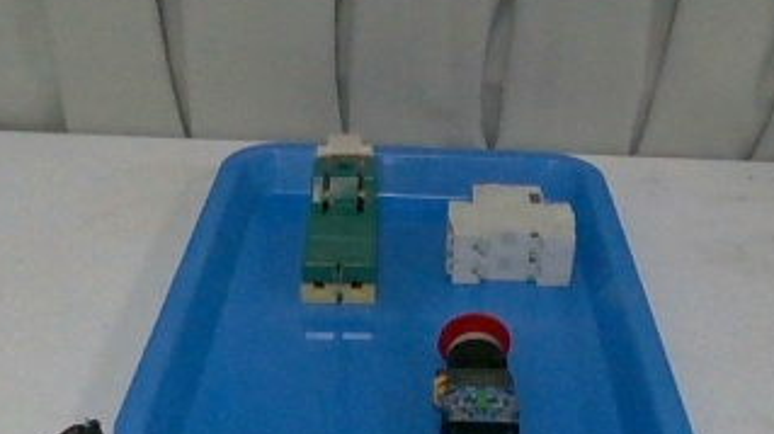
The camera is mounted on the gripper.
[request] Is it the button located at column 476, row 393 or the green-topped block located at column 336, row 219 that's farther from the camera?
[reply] green-topped block
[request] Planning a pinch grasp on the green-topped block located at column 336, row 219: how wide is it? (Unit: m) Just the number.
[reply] 0.041
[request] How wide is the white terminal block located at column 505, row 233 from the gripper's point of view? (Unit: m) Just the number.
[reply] 0.075
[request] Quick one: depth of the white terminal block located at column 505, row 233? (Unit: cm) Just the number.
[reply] 57.6
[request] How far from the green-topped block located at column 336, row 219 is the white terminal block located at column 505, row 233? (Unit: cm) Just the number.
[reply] 10.4
